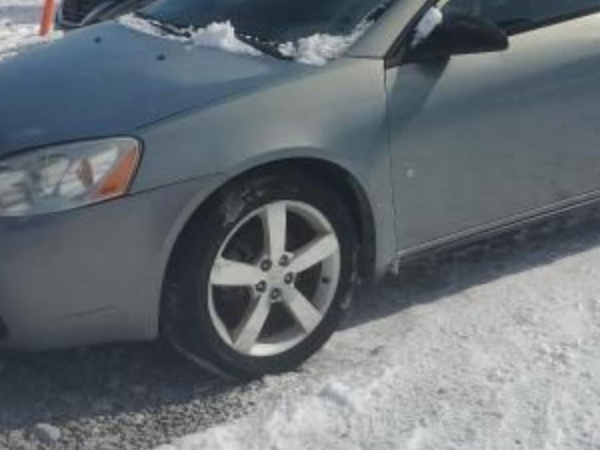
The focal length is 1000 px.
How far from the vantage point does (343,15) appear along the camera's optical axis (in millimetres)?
3633

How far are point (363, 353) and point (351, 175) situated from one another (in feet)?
2.09

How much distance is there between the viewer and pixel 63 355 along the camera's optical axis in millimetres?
3513

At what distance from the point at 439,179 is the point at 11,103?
4.87 feet

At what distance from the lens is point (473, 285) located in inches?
159

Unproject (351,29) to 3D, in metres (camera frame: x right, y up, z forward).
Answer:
(0.18, 0.70, 3.54)

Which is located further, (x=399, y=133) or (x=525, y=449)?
(x=399, y=133)

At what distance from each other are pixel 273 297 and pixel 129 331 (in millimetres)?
470

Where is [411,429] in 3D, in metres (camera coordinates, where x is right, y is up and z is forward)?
(0.33, -0.60, 3.01)

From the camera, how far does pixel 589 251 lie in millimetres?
4355

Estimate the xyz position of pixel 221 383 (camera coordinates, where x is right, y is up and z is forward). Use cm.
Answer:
(-26, -51, 332)

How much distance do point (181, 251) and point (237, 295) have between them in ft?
0.99

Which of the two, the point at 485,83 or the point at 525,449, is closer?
the point at 525,449

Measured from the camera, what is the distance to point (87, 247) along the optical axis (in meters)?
2.96

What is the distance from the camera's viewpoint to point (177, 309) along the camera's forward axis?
3.13 m

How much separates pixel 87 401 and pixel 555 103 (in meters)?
2.01

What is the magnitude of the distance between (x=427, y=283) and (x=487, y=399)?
98 cm

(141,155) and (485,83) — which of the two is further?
(485,83)

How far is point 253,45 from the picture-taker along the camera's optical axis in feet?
11.8

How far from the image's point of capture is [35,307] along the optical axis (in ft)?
9.79

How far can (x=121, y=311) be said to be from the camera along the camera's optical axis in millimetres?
3065
